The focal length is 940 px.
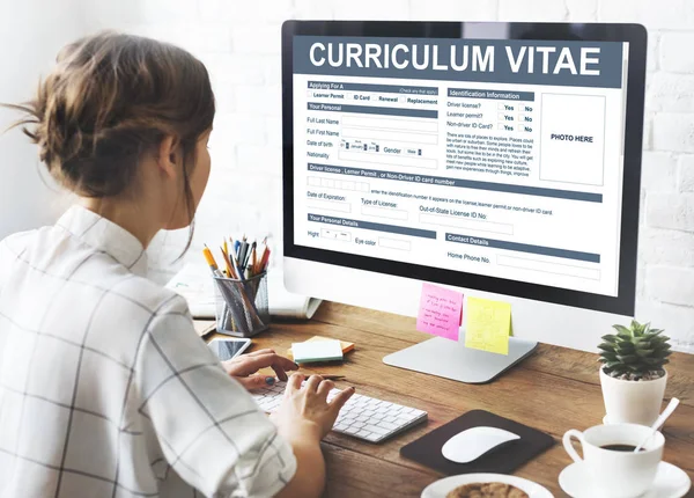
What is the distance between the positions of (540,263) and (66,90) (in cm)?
68

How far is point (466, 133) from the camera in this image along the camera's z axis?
1359 mm

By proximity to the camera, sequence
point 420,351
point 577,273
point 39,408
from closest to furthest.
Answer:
point 39,408 → point 577,273 → point 420,351

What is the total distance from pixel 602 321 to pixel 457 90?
1.26ft

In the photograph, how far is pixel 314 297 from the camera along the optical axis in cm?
161

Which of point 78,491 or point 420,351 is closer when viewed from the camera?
point 78,491

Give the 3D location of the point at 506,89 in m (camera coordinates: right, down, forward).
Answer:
(0.22, -0.22, 1.31)

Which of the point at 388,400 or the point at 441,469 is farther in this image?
the point at 388,400

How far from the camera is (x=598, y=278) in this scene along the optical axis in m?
1.28

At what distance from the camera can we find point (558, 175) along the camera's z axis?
4.22 feet

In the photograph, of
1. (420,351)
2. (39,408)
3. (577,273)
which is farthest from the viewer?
(420,351)

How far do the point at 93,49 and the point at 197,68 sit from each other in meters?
0.12

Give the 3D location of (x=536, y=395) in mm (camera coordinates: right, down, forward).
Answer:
(274, 212, 1358)

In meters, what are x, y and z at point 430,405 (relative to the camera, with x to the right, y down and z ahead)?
(0.12, 0.22, 1.33)

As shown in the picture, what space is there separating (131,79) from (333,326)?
746 mm

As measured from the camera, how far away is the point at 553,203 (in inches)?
51.1

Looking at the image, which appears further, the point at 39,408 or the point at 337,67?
the point at 337,67

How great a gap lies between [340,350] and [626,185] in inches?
21.4

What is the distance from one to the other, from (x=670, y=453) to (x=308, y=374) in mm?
551

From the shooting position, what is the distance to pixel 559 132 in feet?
4.18

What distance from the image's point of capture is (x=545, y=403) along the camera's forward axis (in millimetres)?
1328

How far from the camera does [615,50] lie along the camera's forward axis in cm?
122

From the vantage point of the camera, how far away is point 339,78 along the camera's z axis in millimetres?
1477
